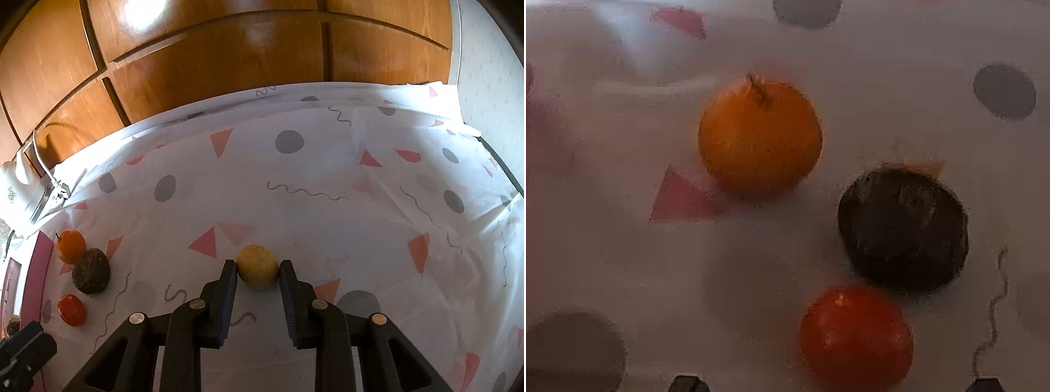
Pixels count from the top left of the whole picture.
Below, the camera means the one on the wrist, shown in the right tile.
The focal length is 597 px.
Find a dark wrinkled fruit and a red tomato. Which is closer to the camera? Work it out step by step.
Dark wrinkled fruit: at (903, 229), depth ≈ 17.9 cm
Red tomato: at (857, 338), depth ≈ 15.2 cm
Compare the depths: 15.2 < 17.9
Closer to the camera: red tomato
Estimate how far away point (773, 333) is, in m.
0.166
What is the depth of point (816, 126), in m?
0.187
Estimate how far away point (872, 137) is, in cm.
23.2
